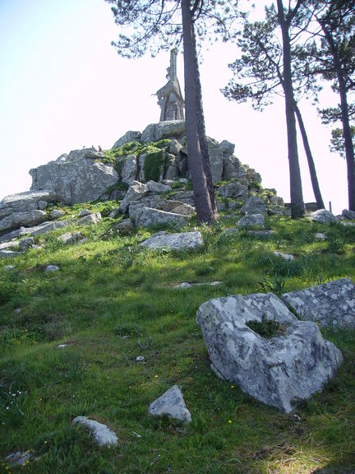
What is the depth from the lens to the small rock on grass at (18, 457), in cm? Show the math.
Edges: (4, 459), (31, 457)
True size parallel to the image plane ≈ 23.1 cm
Size in the image = sqrt((31 - 4)^2 + (459 - 457)^2) = 27 px
Focal length ≈ 400 px
Depth = focal length * true size / size in the image = 400 * 23.1 / 27 = 342.2 cm
